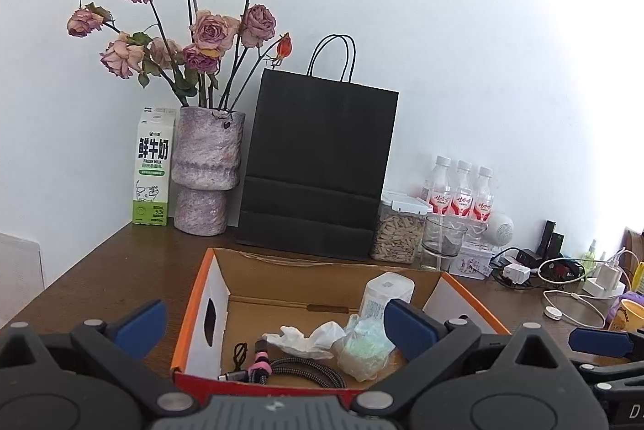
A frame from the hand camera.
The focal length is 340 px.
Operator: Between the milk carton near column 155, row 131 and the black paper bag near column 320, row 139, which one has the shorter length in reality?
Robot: The milk carton
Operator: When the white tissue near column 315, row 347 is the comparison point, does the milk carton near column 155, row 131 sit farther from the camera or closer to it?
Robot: Farther
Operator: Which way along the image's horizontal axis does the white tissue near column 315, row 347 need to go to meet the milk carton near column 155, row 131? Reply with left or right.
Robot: Left
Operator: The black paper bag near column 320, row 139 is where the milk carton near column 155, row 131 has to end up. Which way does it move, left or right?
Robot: Right
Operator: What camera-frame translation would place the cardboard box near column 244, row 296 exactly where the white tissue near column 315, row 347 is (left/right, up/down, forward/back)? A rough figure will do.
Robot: 8cm to the right / 2cm down / 12cm back
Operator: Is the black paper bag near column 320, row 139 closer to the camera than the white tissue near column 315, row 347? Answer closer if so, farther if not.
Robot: Farther
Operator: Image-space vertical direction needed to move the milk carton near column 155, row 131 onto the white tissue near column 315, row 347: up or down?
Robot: Down
